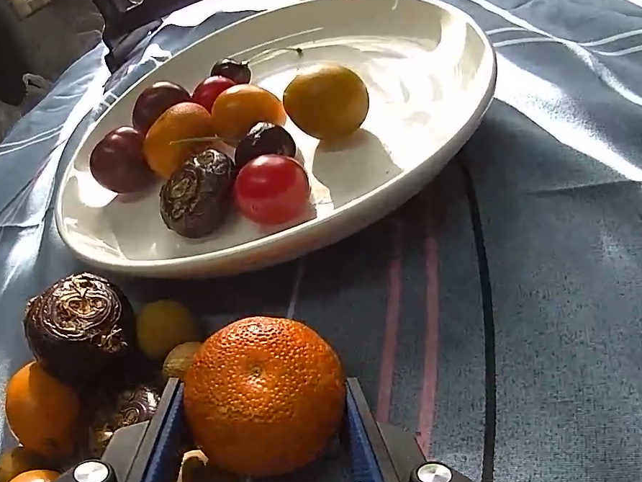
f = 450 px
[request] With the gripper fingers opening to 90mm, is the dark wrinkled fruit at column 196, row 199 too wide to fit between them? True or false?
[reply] False
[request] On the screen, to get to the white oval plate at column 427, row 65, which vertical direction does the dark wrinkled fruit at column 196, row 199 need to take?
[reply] up
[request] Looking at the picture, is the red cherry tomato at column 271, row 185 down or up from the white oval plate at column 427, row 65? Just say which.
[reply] down
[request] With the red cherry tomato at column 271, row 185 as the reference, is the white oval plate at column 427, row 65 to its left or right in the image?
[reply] right
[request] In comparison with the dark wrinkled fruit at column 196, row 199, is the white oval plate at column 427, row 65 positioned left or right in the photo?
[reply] right
